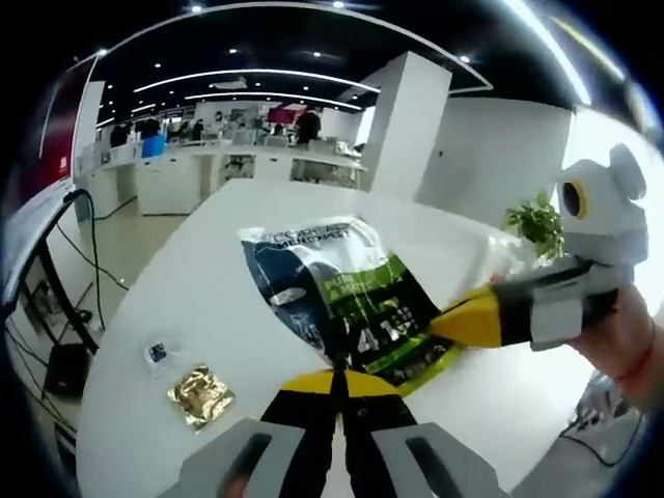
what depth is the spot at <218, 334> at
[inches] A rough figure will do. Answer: 9 in
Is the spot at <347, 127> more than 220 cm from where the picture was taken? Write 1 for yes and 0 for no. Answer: 1
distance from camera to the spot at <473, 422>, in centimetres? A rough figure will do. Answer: 19 cm
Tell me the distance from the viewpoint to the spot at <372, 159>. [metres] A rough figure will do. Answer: 2.47 m
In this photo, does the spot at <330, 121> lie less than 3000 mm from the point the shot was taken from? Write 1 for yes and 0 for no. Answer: 0
